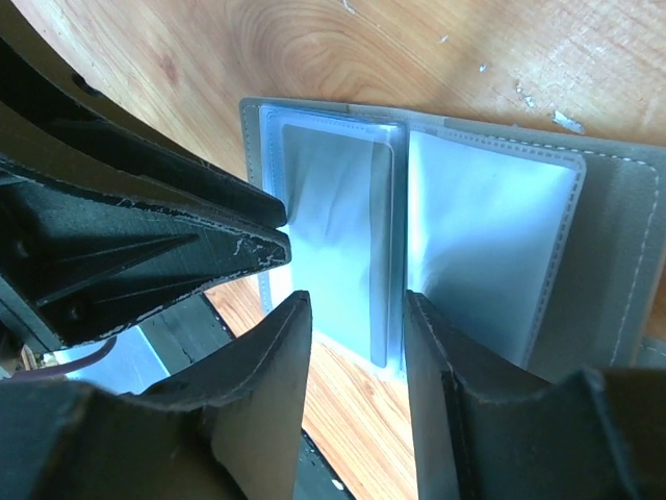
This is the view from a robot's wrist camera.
Work out which of pixel [138, 246] and pixel [646, 196] is closer to the camera.
=> Pixel [646, 196].
Next: pixel [395, 118] or pixel [574, 288], which is closer to the camera?
=> Pixel [574, 288].
depth from camera for pixel [327, 79]
Give it in centimeters.
=> 15.8 centimetres.
